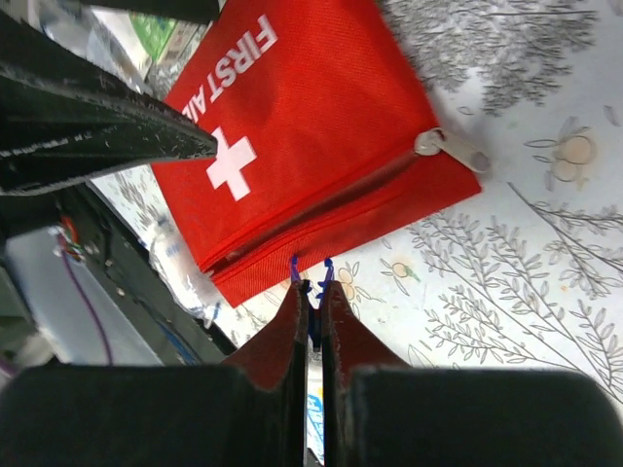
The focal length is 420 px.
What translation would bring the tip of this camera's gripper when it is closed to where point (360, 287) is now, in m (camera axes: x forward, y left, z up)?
(0.081, -0.025, -0.010)

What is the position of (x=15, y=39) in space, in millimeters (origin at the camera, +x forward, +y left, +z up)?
(112, 78, 51)

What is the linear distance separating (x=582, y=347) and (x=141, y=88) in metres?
0.285

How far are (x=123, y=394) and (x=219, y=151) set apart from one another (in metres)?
0.197

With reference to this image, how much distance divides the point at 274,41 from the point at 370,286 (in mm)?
128

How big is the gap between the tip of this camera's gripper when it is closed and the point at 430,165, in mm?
68

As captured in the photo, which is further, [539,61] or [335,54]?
[335,54]

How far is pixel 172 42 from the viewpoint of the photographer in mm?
236

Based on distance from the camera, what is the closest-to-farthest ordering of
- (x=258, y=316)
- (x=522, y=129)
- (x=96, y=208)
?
(x=522, y=129) → (x=258, y=316) → (x=96, y=208)

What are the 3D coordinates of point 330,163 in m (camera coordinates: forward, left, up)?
(0.184, -0.008, 0.030)

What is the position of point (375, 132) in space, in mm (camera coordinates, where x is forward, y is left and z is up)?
(170, -26, 41)

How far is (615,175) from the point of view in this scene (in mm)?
136

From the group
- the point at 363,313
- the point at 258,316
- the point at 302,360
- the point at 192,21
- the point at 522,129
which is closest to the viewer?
the point at 302,360

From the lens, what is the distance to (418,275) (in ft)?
0.663

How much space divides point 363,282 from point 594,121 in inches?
5.08

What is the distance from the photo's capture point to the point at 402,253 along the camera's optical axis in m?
0.203

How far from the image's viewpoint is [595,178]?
14.0 cm

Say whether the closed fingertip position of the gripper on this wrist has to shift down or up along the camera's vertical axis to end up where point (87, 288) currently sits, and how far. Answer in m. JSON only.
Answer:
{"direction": "down", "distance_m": 0.050}

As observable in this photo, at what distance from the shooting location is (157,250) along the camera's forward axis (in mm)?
308

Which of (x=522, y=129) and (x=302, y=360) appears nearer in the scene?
(x=302, y=360)

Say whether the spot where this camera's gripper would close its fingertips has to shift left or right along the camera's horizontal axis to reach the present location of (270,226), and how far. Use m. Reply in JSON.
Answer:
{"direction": "left", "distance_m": 0.023}

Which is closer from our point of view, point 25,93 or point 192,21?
point 25,93

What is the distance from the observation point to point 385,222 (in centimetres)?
19.1

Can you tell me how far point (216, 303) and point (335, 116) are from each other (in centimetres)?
20.2

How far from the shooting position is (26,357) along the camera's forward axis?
2.241 m

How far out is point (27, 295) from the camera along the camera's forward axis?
2.666 ft

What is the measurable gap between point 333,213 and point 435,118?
6.4 cm
